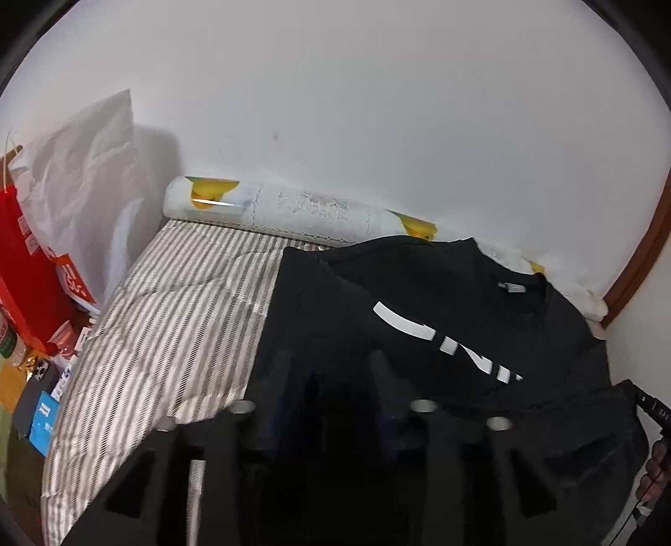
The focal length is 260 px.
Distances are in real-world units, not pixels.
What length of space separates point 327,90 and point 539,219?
36.7 cm

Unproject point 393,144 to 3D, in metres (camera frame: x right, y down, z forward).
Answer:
(0.070, -0.169, 0.258)

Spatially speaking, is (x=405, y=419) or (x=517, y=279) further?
(x=517, y=279)

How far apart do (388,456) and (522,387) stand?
8.66 inches

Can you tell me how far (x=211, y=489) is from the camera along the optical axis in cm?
4.3

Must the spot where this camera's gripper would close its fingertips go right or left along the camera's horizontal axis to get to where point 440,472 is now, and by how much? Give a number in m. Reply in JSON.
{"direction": "right", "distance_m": 0.026}

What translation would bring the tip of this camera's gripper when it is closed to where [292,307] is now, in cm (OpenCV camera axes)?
(-2.9, -2.3, 5.9)

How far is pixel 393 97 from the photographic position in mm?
219

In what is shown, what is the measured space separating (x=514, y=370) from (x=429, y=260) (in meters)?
0.147

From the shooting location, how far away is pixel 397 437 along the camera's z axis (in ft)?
0.215

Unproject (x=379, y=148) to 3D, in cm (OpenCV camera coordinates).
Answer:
(5.5, -16.3, 26.3)

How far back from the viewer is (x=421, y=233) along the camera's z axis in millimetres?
285

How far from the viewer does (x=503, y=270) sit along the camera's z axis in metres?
0.286

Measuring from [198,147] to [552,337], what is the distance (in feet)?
1.738

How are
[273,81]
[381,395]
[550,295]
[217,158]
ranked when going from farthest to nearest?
[550,295] → [217,158] → [273,81] → [381,395]

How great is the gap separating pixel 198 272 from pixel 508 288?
35.2 centimetres

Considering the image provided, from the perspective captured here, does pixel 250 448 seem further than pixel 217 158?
No

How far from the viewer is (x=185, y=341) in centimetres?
16.9

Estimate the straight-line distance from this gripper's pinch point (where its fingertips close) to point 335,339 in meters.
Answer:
0.049

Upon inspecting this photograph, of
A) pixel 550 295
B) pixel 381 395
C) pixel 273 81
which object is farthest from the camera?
pixel 550 295

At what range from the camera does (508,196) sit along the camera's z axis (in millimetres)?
289

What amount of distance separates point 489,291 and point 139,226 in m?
0.428

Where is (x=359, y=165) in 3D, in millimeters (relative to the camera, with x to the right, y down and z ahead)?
(31, -146, 277)

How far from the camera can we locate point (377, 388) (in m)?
0.089

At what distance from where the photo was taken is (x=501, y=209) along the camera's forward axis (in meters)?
0.302

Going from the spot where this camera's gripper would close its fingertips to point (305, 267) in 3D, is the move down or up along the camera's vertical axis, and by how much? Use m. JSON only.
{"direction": "up", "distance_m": 0.054}
